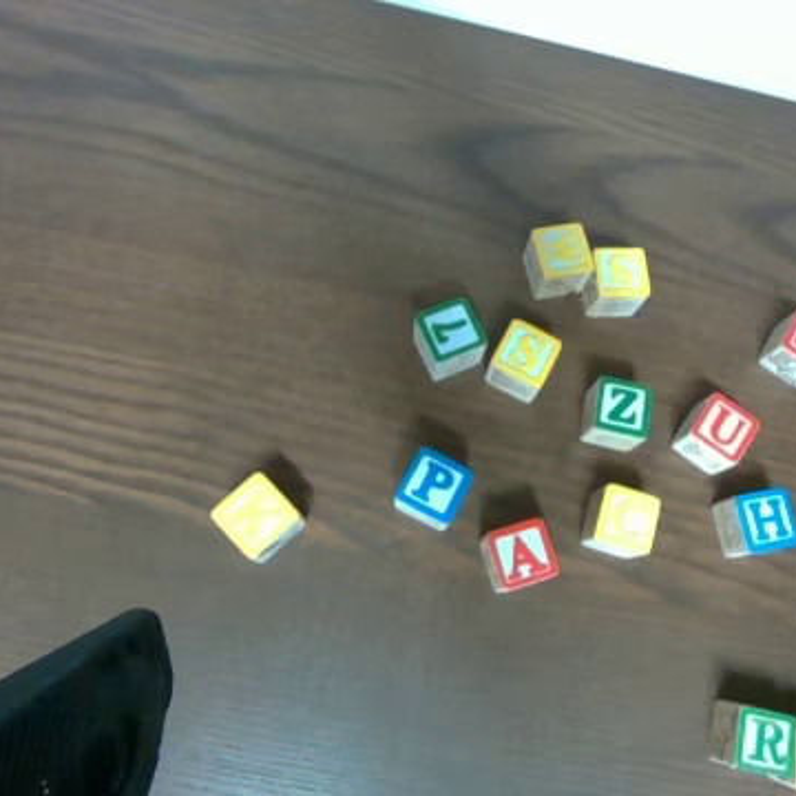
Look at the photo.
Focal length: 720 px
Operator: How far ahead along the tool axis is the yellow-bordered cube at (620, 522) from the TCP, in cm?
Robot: 22.7cm
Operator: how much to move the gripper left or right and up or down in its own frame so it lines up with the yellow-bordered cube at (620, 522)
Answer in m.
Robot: Right by 0.063m, down by 0.144m
